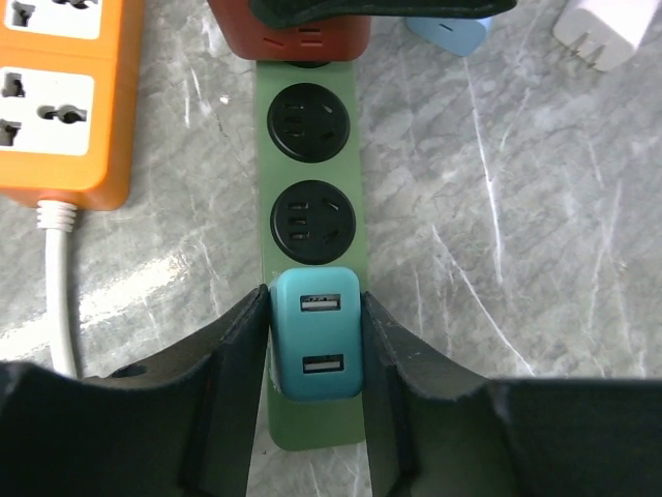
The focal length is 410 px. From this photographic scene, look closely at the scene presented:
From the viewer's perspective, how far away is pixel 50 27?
0.530ft

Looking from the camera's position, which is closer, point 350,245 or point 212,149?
point 350,245

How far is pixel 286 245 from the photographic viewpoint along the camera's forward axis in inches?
6.57

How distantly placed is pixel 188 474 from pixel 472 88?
0.780 ft

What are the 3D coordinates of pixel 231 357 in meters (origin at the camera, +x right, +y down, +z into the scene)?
(-0.022, 0.024, 0.091)

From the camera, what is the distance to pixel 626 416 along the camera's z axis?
1.22 inches

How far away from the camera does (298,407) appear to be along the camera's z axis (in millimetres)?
164

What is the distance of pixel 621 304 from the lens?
23.7 centimetres

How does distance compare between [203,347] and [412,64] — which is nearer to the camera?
[203,347]

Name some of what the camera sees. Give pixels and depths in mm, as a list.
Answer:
- teal USB plug [316, 337]: 129 mm
- green power strip [309, 176]: 175 mm
- white charger [604, 31]: 234 mm

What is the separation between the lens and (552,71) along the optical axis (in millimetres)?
249

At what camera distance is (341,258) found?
0.568ft

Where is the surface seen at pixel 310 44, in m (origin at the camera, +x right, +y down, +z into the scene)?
(-0.007, -0.080, 0.156)

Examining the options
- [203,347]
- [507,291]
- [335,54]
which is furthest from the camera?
[507,291]

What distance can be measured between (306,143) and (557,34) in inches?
7.53

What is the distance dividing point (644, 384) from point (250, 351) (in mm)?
95

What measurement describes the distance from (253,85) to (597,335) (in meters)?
0.24

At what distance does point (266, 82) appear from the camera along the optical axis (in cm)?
17.7
